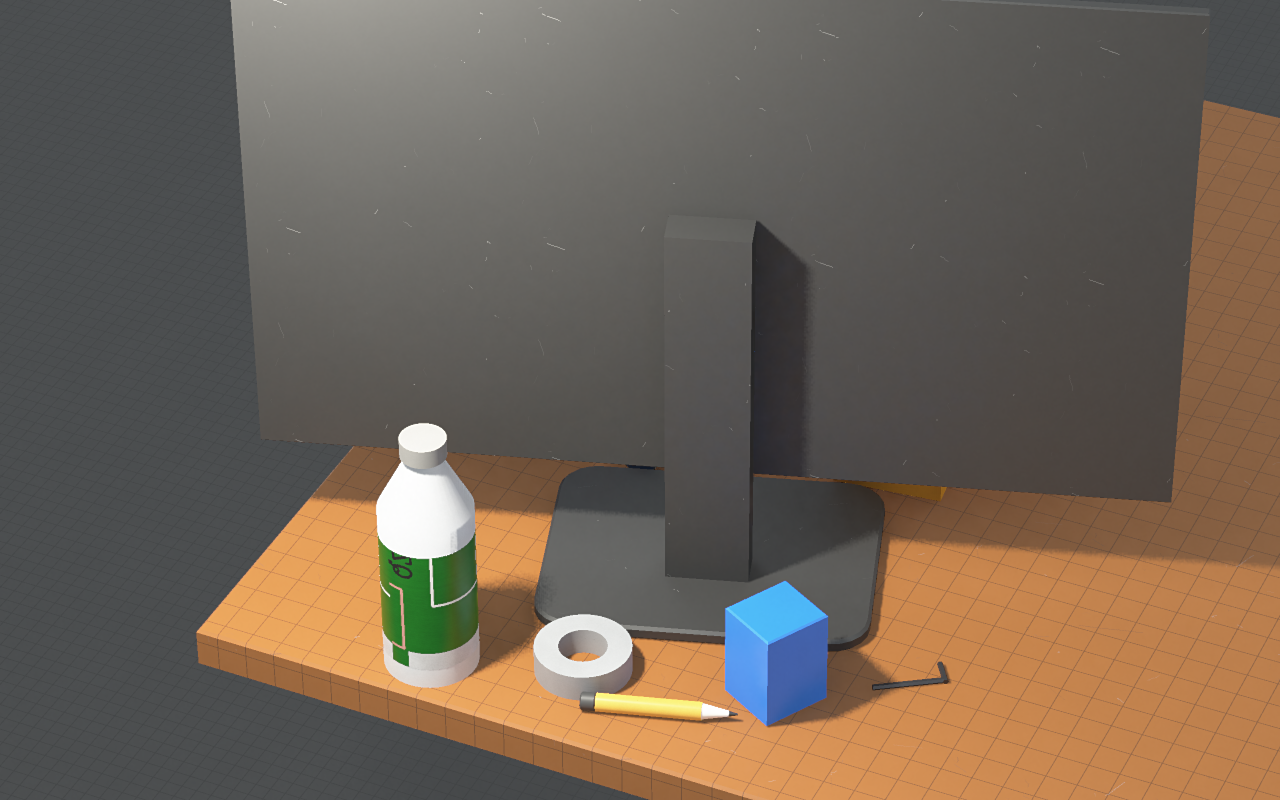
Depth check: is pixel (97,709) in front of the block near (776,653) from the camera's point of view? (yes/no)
no

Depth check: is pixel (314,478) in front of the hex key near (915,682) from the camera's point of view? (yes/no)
no

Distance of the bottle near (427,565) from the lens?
approx. 9.4 feet

